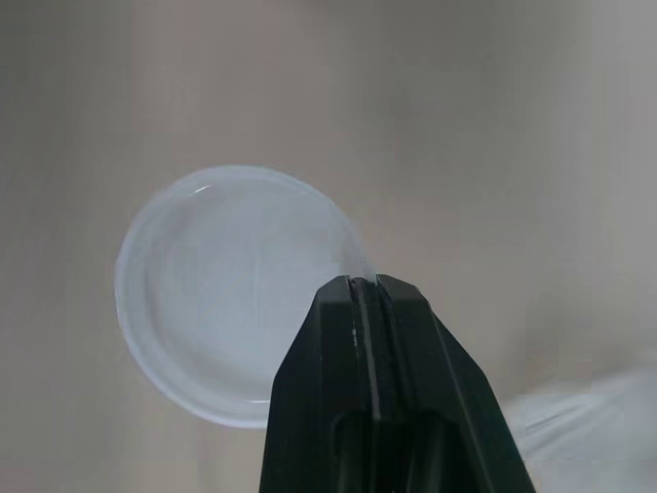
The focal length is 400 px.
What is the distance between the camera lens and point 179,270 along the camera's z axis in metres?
0.113

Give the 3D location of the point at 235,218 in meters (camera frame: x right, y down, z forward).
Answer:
(-0.027, -0.008, 0.115)

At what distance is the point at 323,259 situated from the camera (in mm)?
117

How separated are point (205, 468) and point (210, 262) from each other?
7.5 centimetres

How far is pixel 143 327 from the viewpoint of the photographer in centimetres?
11.3

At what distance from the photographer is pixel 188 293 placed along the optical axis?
0.115m

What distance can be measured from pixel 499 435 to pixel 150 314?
9.4 centimetres

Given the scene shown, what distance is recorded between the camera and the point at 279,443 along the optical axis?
56 mm

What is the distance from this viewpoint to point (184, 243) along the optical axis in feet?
0.369

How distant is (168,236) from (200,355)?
3.5 cm

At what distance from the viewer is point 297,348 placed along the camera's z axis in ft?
0.226

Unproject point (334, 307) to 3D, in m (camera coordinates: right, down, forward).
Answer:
(0.001, 0.011, 0.074)

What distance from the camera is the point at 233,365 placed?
115mm

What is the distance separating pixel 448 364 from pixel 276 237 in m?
0.067

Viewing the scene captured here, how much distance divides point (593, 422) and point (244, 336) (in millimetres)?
175

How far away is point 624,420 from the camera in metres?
0.189

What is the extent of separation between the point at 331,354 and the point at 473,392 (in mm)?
23

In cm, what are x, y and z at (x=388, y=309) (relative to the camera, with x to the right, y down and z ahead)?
(1.0, 1.1, 7.2)
